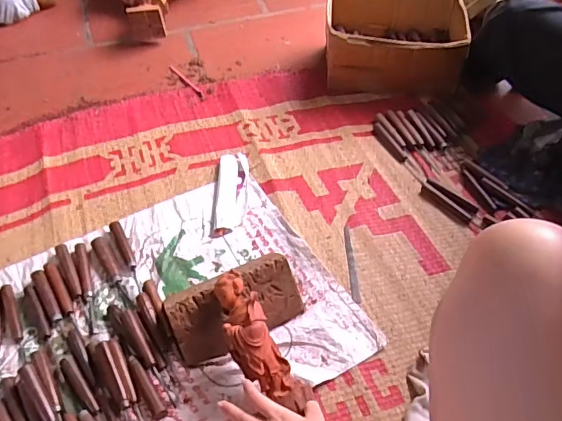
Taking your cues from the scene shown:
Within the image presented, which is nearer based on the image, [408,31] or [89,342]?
[89,342]

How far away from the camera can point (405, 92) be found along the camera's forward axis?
1.134 meters

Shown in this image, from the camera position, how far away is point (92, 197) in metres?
0.994

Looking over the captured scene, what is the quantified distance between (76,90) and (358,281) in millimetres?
856

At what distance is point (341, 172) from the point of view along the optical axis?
101.9cm

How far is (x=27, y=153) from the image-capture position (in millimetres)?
1079

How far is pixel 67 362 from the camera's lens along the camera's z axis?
760 mm

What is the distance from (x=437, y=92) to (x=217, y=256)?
2.126 ft

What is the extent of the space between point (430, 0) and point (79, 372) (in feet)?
3.666

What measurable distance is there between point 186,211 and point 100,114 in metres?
0.388

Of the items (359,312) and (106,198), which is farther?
(106,198)

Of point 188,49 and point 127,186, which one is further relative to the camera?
point 188,49

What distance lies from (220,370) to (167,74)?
0.804m

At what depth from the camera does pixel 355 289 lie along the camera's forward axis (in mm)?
839

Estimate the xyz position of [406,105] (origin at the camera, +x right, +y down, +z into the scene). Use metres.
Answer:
(0.302, -0.251, 1.138)

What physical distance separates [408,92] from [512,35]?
0.257 m

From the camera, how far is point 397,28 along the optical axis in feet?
4.071

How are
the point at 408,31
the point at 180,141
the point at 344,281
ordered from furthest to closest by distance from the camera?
the point at 408,31, the point at 180,141, the point at 344,281

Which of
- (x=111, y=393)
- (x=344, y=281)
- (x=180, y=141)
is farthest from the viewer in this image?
(x=180, y=141)

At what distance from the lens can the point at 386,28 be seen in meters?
1.245

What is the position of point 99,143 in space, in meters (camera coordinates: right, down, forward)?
(-0.401, -0.149, 1.098)

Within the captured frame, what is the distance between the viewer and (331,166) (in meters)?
1.033

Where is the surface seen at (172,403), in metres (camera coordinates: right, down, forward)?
(-0.159, 0.284, 0.720)
